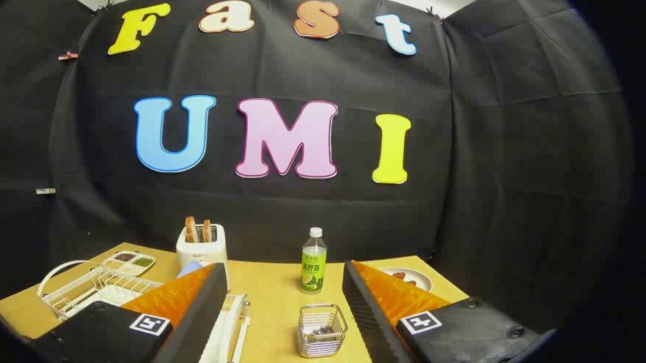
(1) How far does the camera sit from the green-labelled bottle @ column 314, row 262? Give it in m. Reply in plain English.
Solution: The distance from the camera to the green-labelled bottle @ column 314, row 262 comes out to 0.56 m.
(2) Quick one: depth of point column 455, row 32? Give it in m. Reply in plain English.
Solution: Point column 455, row 32 appears at a camera distance of 0.88 m.
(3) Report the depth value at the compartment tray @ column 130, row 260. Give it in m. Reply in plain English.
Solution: The camera sees the compartment tray @ column 130, row 260 at a depth of 0.54 m.
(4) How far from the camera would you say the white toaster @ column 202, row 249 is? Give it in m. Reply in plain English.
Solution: The white toaster @ column 202, row 249 has a depth from the camera of 0.48 m.
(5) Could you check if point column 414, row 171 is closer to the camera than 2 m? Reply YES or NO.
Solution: YES
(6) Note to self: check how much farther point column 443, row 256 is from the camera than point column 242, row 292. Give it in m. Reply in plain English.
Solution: The camera's distance to point column 443, row 256 is greater than its distance to point column 242, row 292 by 0.43 m.
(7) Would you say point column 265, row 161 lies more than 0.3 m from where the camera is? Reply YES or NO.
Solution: YES
